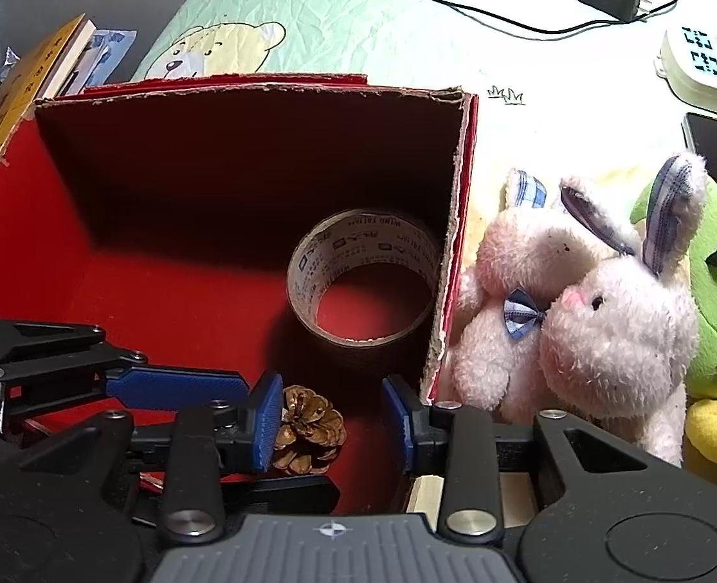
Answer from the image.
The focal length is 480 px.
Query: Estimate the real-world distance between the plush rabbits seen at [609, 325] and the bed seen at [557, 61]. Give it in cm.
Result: Around 29.1 cm.
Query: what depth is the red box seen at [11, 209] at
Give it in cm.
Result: Around 25.3 cm.
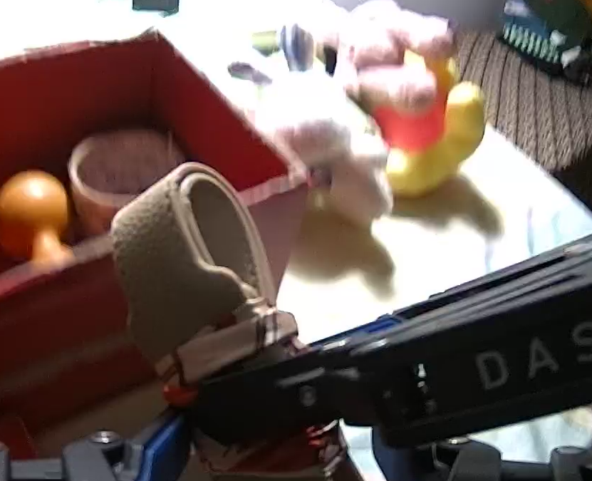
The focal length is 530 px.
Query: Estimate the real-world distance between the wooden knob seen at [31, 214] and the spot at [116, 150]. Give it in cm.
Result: Around 8.6 cm.
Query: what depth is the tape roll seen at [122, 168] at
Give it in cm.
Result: Around 39.0 cm.
